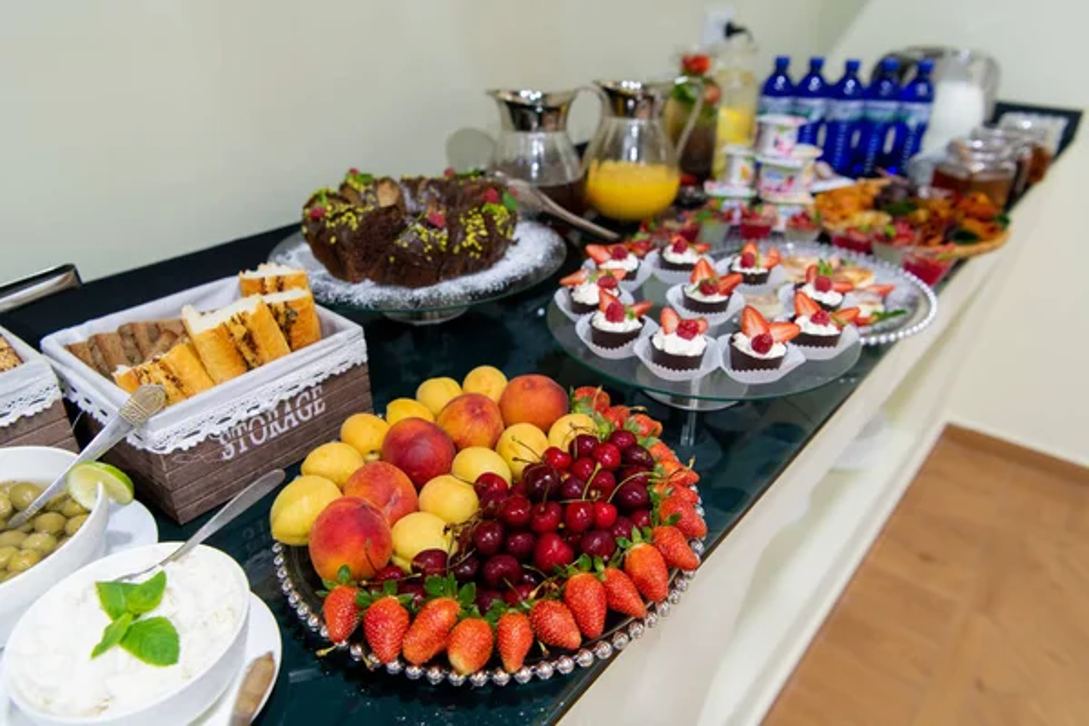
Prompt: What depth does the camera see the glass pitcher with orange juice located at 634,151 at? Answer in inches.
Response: ~54.1 inches.

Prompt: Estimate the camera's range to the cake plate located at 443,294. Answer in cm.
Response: ~105.7 centimeters.

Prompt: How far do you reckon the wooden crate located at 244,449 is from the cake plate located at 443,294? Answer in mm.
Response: ~298 millimeters.

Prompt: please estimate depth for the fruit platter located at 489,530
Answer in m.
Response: ~0.743 meters.

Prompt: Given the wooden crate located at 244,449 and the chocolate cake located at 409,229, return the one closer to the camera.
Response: The wooden crate.

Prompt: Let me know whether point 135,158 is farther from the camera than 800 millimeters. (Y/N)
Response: Y.

